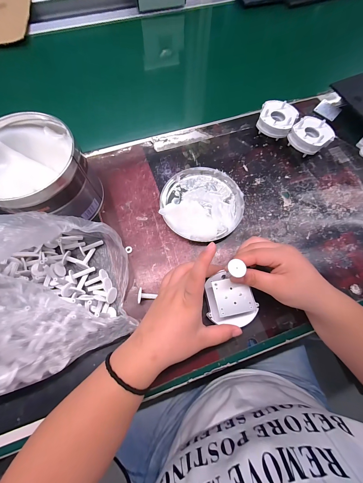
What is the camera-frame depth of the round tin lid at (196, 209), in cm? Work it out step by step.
Edge pixels: (159, 205), (244, 205)
Actual size across the line of sight ≈ 13.3 cm
Apparent size = 244 − 159 = 85 px
Focal length ≈ 200 px
Depth = focal length × actual size / apparent size = 200 × 13.3 / 85 = 31.3 cm
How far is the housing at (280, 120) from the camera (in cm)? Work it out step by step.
Edge pixels: (284, 101), (270, 137)
Actual size across the line of sight ≈ 7.1 cm
Apparent size = √((284 − 270)² + (137 − 101)²) = 39 px
Depth = focal length × actual size / apparent size = 200 × 7.1 / 39 = 36.4 cm
